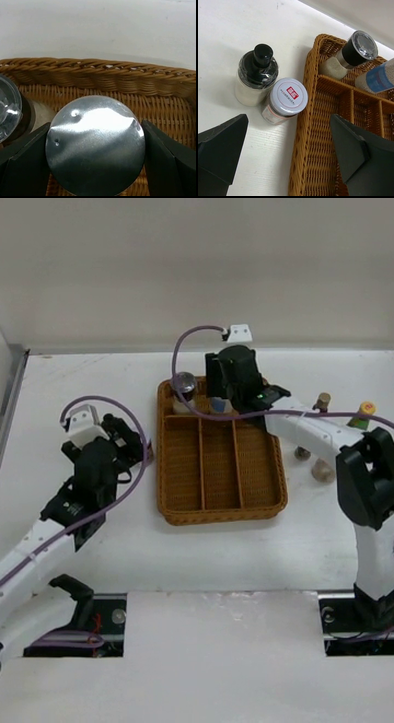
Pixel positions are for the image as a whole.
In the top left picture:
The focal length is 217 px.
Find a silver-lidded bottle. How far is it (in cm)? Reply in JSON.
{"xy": [93, 155], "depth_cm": 11.5}
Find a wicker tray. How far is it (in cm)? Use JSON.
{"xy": [110, 70], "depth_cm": 25.5}
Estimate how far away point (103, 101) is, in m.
0.12
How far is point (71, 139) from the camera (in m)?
0.12
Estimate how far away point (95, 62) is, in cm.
25.7
